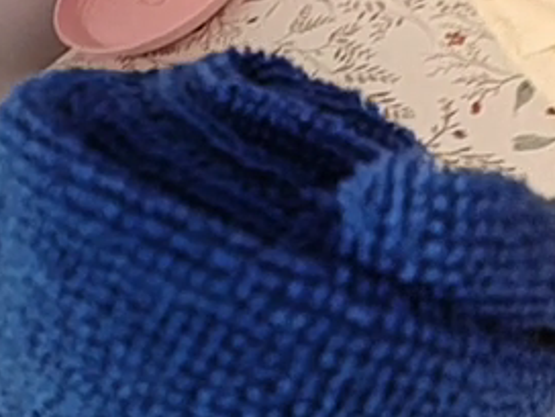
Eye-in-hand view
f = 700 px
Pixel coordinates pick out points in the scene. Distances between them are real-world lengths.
* **Euclidean distance the point at <58, 17> to the point at <527, 23>:** 0.413 m
* **viewer distance to the point at <456, 121>:** 0.438 m
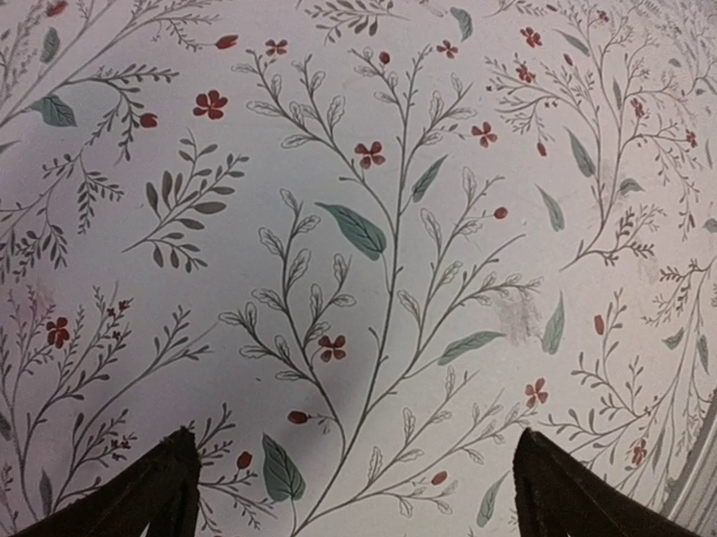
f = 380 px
* **Euclidean distance the point at <215, 34> to the point at <100, 409>:** 0.191 m
* **viewer distance to the point at <480, 53>:** 0.188 m
